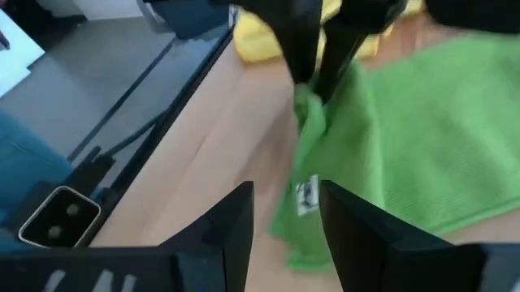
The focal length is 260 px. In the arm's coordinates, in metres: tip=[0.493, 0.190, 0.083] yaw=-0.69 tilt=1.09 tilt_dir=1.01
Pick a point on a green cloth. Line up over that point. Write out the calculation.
Green cloth: at (410, 139)
Going straight down, the gripper lands at: (311, 255)
Gap right in the image ≈ 0.087 m
Gap up in the image ≈ 0.083 m
Image right, in the arm's axes = (cos(yaw), sin(yaw)) = (cos(-0.69), sin(-0.69)) = (0.771, -0.637)
Image up, in the arm's axes = (-sin(yaw), cos(yaw)) = (0.637, 0.771)
Move = gap right × image right + gap up × image up = 0.087 × (0.771, -0.637) + 0.083 × (0.637, 0.771) = (0.120, 0.009) m
Target = tip + move = (0.493, 0.190) + (0.120, 0.009) = (0.613, 0.199) m
Distance to move = √(0.120² + 0.009²) = 0.120 m
Lined up already (within 0.02 m)? 0.120 ≥ 0.02, so no
